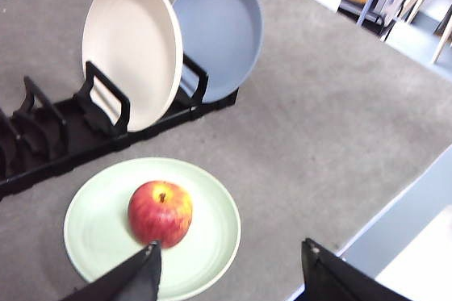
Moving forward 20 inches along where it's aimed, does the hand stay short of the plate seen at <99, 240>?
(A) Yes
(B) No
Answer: (B)
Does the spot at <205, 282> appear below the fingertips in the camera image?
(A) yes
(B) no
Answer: (A)
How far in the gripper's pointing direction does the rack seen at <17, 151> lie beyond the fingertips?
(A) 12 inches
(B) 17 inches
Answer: (A)
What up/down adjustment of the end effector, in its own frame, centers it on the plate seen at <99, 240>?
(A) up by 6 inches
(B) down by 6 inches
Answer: (B)
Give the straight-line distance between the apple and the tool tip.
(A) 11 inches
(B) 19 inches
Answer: (A)
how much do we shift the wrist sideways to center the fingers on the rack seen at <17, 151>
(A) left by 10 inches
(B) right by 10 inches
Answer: (A)
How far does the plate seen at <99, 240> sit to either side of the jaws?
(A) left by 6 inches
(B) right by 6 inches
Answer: (A)
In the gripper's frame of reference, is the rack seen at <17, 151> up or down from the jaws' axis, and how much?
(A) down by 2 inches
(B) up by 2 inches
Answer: (A)
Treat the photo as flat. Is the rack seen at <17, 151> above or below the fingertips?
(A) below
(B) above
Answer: (B)
